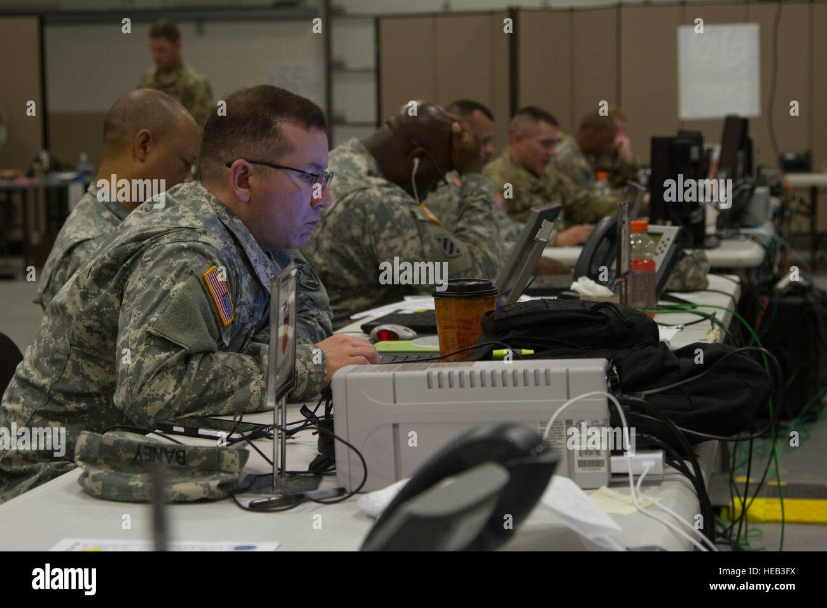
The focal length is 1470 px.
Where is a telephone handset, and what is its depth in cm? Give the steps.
Location: (476, 497)
Opposite edges: (363, 550), (548, 448)
Apparent size = √((548 − 363)² + (550 − 448)²) = 211 px
Actual size ≈ 20.0 cm
Depth = focal length × actual size / apparent size = 1470 × 20.0 / 211 = 139.3 cm
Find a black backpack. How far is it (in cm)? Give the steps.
Location: (637, 362)
Opposite edges: (488, 312), (761, 406)
Apparent size = √((761 − 488)² + (406 − 312)²) = 289 px
Actual size ≈ 44.5 cm
Depth = focal length × actual size / apparent size = 1470 × 44.5 / 289 = 226.3 cm
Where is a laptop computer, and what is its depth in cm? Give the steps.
Location: (504, 278)
Opposite edges: (366, 332), (561, 208)
Apparent size = √((561 − 366)² + (332 − 208)²) = 231 px
Actual size ≈ 44.9 cm
Depth = focal length × actual size / apparent size = 1470 × 44.9 / 231 = 285.7 cm
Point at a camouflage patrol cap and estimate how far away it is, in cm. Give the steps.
Location: (139, 457)
Opposite edges: (74, 461), (240, 474)
Apparent size = √((240 − 74)² + (474 − 461)²) = 167 px
Actual size ≈ 22.2 cm
Depth = focal length × actual size / apparent size = 1470 × 22.2 / 167 = 195.4 cm
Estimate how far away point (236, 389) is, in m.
2.28
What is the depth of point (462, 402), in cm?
193.4
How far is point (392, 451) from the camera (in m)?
1.96
